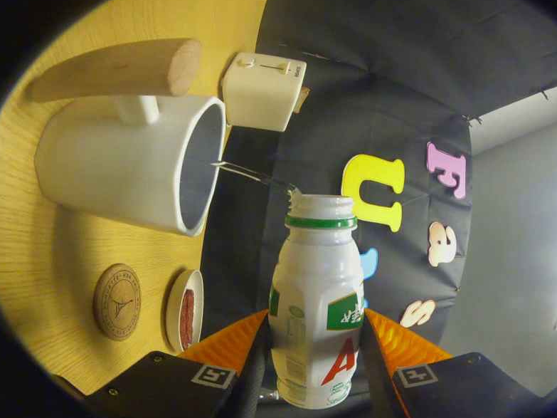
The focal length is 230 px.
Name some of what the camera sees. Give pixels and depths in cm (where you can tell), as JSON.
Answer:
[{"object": "thick wooden handle", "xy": [121, 70]}, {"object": "thin clear stream", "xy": [253, 174]}, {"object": "white cup", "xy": [129, 169], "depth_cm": 10.7}, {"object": "small white bottle", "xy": [316, 311], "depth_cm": 9.7}, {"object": "small white dish", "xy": [184, 310]}, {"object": "cream toaster", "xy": [263, 90], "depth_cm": 50.5}]

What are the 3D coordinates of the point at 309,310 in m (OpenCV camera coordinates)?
(0.013, 0.053, 0.098)

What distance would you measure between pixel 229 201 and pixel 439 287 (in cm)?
111.1

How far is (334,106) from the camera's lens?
955mm

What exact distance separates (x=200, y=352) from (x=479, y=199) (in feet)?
9.44

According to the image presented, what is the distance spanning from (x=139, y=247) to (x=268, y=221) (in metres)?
0.58

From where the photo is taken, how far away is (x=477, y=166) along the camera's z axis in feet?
6.40

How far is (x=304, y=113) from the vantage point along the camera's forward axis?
36.82 inches

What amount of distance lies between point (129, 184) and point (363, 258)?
92.1 cm

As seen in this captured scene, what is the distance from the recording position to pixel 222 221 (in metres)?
0.84

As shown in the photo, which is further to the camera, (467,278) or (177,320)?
(467,278)

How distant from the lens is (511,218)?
1.44 m

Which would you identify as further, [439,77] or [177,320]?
[439,77]

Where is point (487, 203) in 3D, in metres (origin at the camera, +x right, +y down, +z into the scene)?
(2.215, -0.112, 1.761)

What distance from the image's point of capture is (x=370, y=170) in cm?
95.3

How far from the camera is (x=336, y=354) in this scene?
9.8 centimetres

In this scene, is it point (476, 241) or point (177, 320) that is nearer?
point (177, 320)

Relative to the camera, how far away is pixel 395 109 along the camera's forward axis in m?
0.99
